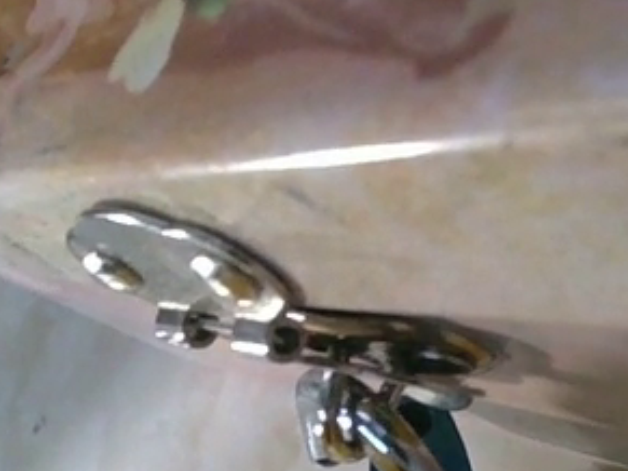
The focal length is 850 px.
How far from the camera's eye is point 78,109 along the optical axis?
0.227 ft

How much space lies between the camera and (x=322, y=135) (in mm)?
46

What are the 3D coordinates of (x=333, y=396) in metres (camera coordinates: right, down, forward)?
(0.002, 0.015, 0.079)

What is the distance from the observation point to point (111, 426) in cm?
20.2

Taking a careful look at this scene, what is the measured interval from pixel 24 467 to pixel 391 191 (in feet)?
0.669

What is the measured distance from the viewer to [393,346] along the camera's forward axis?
0.071 meters

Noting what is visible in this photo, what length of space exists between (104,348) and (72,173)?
16.3cm

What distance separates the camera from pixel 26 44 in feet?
0.280

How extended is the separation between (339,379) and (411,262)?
26 millimetres

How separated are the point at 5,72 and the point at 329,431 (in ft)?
0.156

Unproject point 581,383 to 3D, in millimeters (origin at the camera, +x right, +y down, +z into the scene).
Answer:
(22, 12, 69)

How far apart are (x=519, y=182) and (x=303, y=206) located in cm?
1.6

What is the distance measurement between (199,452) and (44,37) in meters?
0.111

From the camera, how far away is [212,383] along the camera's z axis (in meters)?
0.181

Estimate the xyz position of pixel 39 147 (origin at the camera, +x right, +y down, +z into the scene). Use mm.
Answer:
(-23, -7, 72)

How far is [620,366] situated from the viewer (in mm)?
60

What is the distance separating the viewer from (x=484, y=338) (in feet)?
0.215

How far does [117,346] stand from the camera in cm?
21.7
